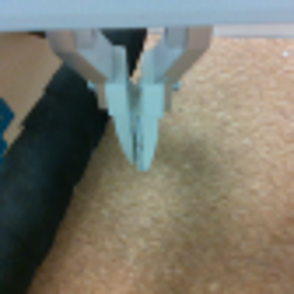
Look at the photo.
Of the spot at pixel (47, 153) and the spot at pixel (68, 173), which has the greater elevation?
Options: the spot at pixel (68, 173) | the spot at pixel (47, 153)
the spot at pixel (47, 153)

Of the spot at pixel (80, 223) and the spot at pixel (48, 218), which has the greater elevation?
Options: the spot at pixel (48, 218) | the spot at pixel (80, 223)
the spot at pixel (48, 218)

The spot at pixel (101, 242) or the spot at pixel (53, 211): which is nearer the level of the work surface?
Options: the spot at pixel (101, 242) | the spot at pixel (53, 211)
the spot at pixel (101, 242)

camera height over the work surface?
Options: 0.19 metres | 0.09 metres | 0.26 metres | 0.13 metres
0.26 metres

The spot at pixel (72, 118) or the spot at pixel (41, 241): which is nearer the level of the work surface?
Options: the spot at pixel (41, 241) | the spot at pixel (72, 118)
the spot at pixel (41, 241)

